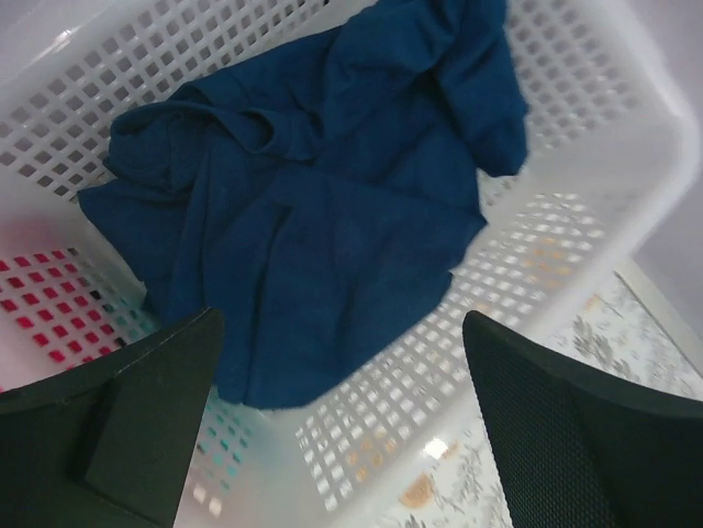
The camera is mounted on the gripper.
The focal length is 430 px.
Question: The white lattice basket seen at (583, 209) — how far ahead of the fingertips along the approach axis?
Answer: ~119 millimetres

Question: What is the projected distance from the fingertips to the crumpled navy t-shirt seen at (319, 198) along the approach direction?
Answer: ~129 millimetres

Question: left shift needed to align gripper with the crumpled navy t-shirt seen at (319, 198)? Return a boolean.
Answer: True

Question: Looking down from my wrist, is the white lattice basket seen at (583, 209) off to my left? Return a boolean.
Answer: False

